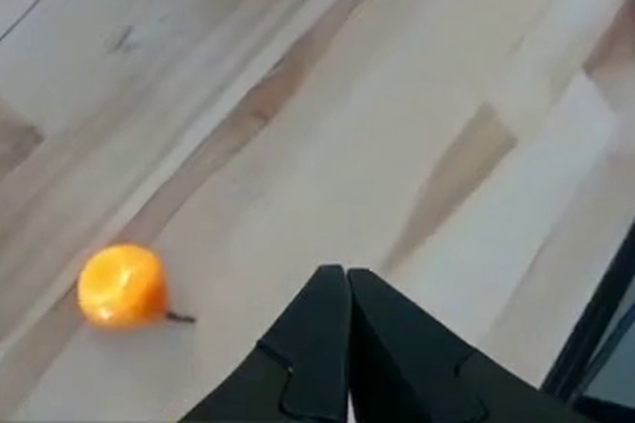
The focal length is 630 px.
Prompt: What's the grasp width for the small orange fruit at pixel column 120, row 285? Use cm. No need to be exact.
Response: 3 cm

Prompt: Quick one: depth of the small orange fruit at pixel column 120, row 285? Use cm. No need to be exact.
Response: 22 cm

